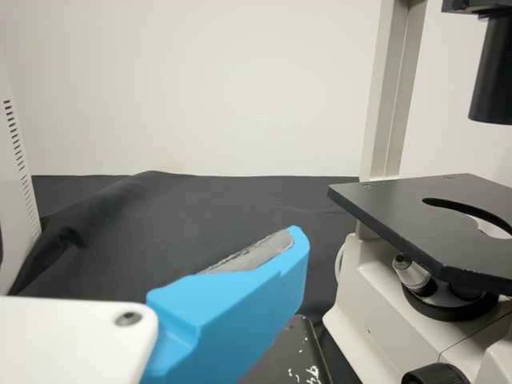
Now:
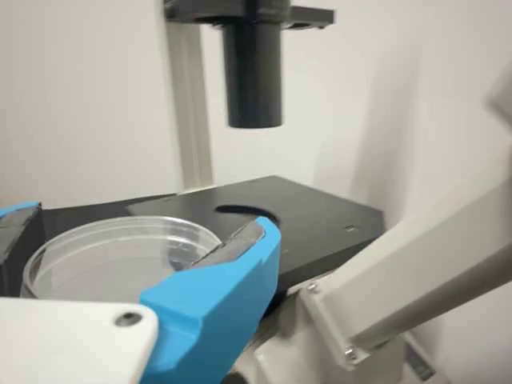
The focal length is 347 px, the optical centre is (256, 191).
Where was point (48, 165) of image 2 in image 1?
[207, 138]
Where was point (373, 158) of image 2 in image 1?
out of view
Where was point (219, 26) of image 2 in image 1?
[487, 18]
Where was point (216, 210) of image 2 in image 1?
[423, 201]
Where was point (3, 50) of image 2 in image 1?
[186, 33]
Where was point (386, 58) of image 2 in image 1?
out of view
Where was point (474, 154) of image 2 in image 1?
out of view
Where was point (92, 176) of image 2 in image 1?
[240, 151]
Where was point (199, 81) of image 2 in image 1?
[409, 70]
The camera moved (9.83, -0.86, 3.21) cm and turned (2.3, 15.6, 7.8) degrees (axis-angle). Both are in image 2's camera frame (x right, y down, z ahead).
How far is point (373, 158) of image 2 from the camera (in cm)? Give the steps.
In image 1: out of view, so can't triangulate
Depth by eye ≈ 43.8 cm
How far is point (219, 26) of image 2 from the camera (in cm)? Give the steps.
In image 1: (487, 18)
Lens distortion: small
Corrected for the turn = (487, 18) rotated by (-2.3, -15.6, -7.8) degrees = (346, 34)
Disparity in x = 346 - 219 = 127 px
Pixels from centre = 346 - 256 = 90 px
Depth = (focal length · move right - pixels from centre · move ahead) / disparity = (347 · 9.83 - 90 · 3.21) / 127 = (3411.01 - 288.9) / 127 = 3122.11 / 127 = 24.6 cm
